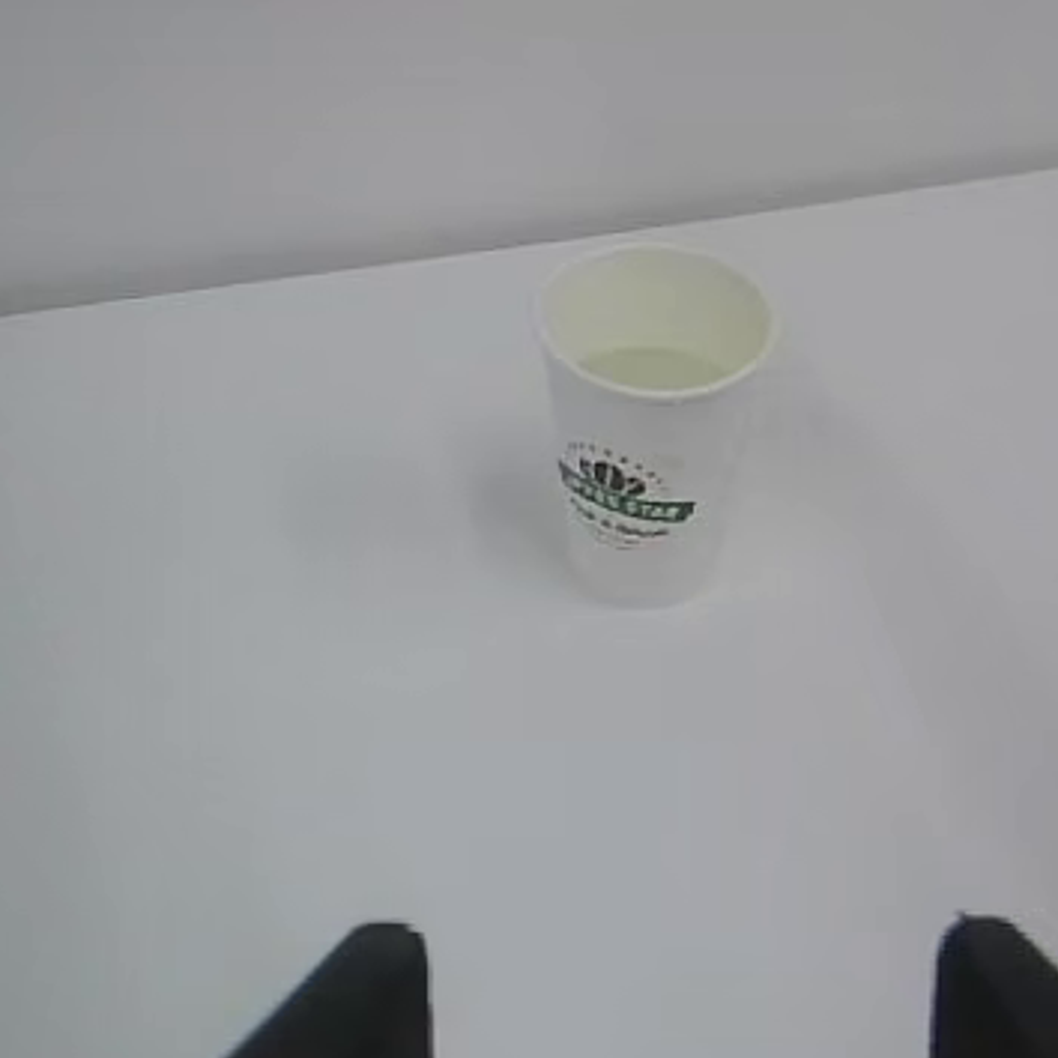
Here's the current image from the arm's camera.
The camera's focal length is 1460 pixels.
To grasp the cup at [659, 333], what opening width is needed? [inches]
2.3 inches, roughly.
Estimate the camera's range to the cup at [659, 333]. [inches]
Around 18.7 inches.
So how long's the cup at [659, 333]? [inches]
It comes to about 4.3 inches.
